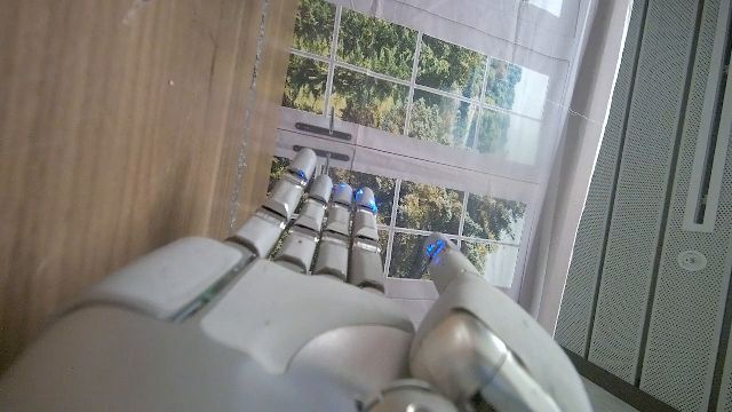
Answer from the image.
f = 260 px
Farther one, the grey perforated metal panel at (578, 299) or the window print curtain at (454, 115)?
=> The grey perforated metal panel.
